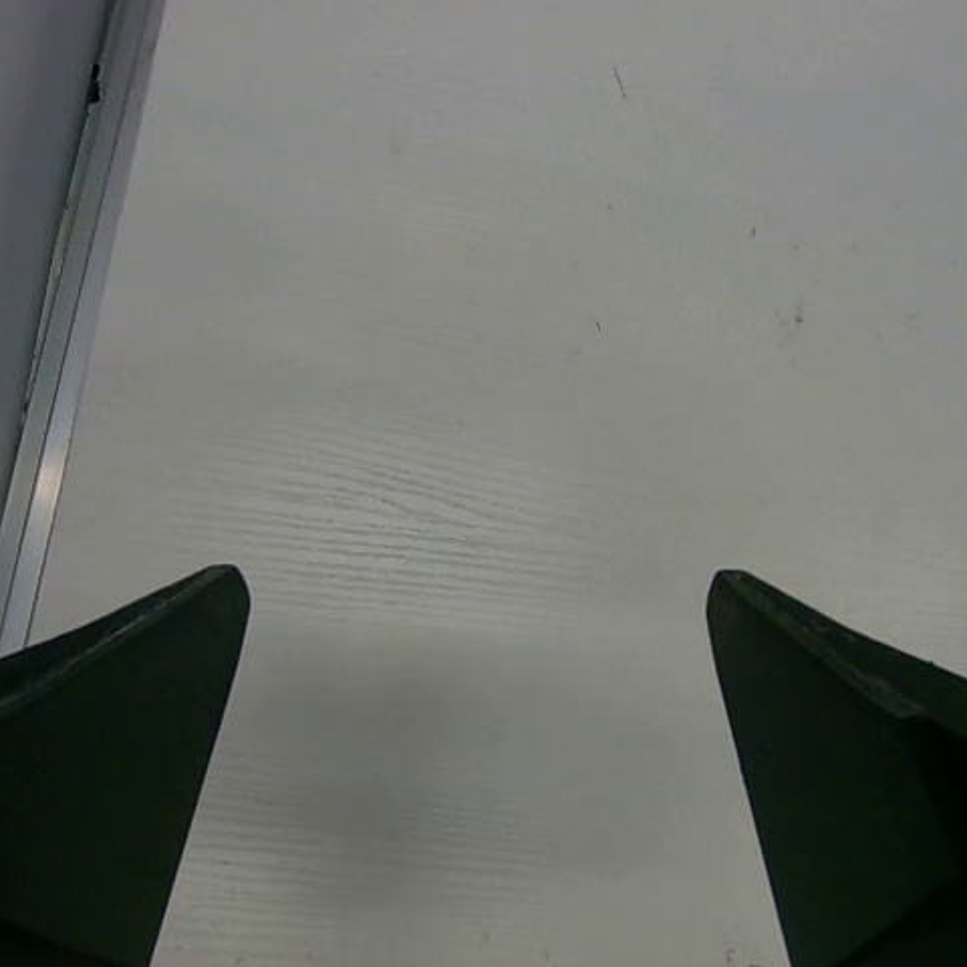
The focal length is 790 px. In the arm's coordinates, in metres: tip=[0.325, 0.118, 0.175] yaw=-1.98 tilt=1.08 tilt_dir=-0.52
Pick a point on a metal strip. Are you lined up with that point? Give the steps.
Metal strip: pixel (61, 385)
Where the gripper would land, going straight down: (404, 616)
Gap right in the picture ≈ -0.130 m
Gap up in the picture ≈ 0.083 m
Picture right, in the arm's axes = (cos(yaw), sin(yaw)) = (cos(-1.98), sin(-1.98)) = (-0.398, -0.917)
Picture up, in the arm's axes = (-sin(yaw), cos(yaw)) = (0.917, -0.398)
Move = gap right * picture right + gap up * picture up = -0.130 * (-0.398, -0.917) + 0.083 * (0.917, -0.398) = (0.128, 0.086) m
New position = tip + move = (0.325, 0.118) + (0.128, 0.086) = (0.453, 0.204) m
Length of the move = sqrt(0.128^2 + 0.086^2) = 0.154 m
Lined up (within 0.02 m)? 0.154 >= 0.02, so no
